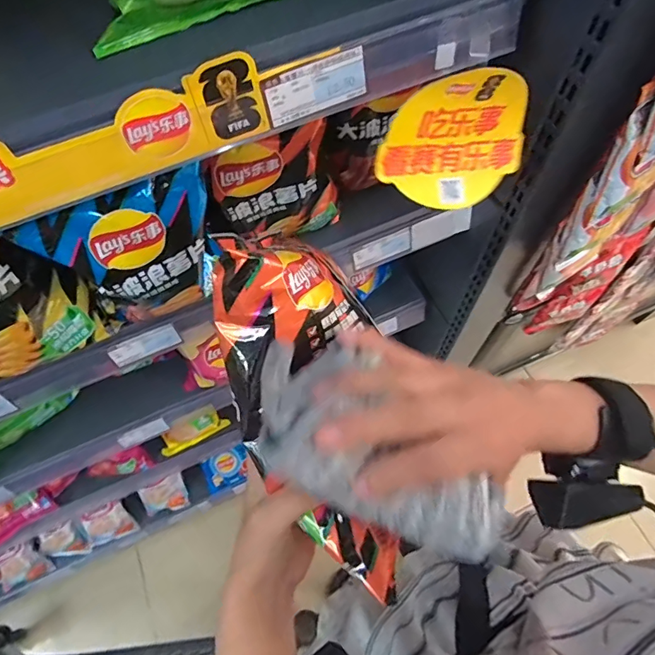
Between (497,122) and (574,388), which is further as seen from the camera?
(497,122)

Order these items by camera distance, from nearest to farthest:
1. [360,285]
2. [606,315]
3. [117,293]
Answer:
[117,293]
[360,285]
[606,315]

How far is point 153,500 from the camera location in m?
1.066

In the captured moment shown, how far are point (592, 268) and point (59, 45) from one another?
727mm

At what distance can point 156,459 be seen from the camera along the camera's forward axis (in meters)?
0.908

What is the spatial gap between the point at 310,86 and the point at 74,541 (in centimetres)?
116.3

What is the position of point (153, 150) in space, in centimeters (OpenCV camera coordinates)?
(-11.9, -12.1, 30.3)

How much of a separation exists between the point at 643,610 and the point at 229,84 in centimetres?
37.7

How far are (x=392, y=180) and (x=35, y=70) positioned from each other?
388 mm

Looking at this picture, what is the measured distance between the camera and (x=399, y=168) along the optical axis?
343mm

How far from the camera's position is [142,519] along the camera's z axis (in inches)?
43.70

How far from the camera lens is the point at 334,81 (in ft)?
1.043

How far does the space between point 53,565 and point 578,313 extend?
1.251 m

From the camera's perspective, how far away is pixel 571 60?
359mm

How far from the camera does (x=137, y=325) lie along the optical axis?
19.08 inches

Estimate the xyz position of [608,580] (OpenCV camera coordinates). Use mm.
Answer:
(168, 150, 299)

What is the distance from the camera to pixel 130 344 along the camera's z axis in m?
0.504

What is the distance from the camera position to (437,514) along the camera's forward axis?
234 millimetres

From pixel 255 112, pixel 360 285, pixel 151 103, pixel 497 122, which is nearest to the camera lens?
pixel 151 103

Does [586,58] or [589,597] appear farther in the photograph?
[586,58]

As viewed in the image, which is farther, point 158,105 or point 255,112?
point 255,112

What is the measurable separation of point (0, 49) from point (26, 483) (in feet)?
1.969

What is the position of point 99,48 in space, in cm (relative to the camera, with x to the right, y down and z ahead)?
(-15.9, -19.5, 30.2)
